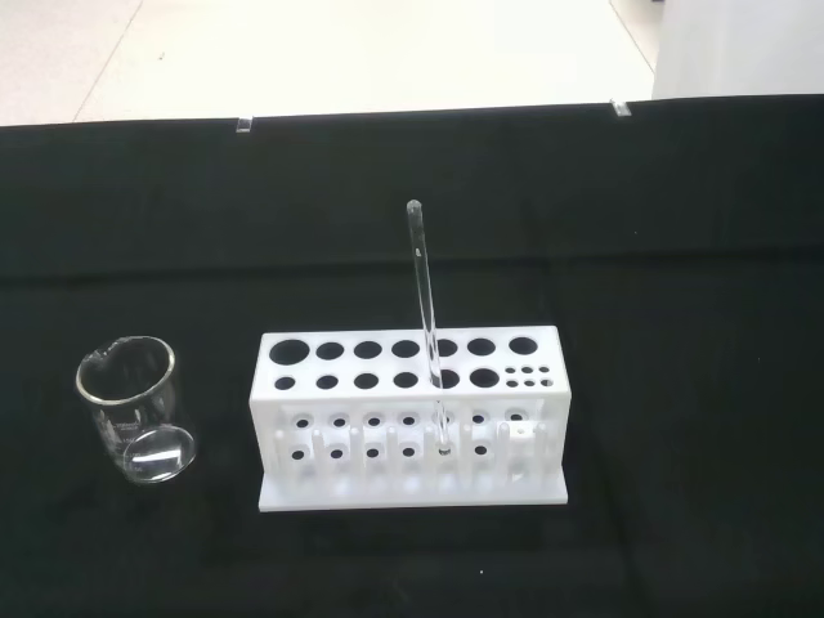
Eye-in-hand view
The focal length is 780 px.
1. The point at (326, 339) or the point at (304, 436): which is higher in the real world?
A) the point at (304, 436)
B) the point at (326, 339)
B)
